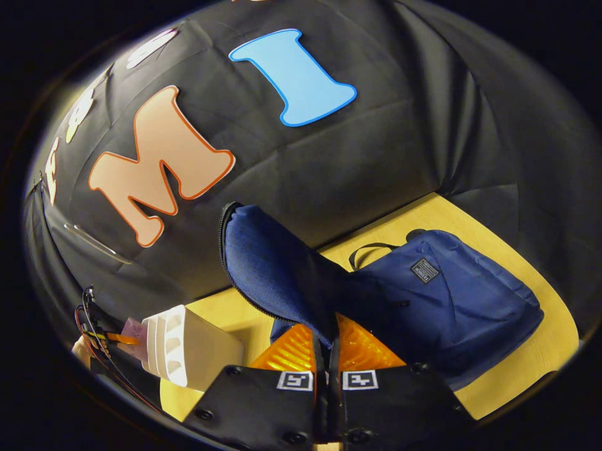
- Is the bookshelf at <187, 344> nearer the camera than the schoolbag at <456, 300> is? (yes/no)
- No.
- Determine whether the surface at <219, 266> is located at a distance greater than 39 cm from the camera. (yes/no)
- Yes.
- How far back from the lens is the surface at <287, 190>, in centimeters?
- 40.2 cm.
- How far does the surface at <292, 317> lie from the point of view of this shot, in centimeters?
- 10.8 cm.
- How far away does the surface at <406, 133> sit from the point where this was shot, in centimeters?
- 33.9 cm.
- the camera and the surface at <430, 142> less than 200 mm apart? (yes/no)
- No.
